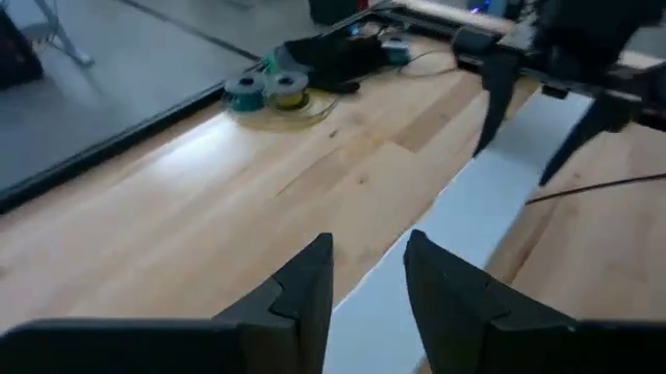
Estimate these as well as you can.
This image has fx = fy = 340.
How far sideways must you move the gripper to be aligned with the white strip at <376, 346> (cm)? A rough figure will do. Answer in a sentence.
The left/right displacement of the white strip at <376, 346> relative to the tool tip is 1 cm right.

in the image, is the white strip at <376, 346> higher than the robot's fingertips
No.

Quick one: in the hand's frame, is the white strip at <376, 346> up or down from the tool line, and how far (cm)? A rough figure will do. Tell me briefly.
Move 8 cm down.

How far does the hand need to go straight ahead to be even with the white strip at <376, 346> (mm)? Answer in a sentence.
In the gripper's forward direction, the gap from the tips to the white strip at <376, 346> measures 36 mm.

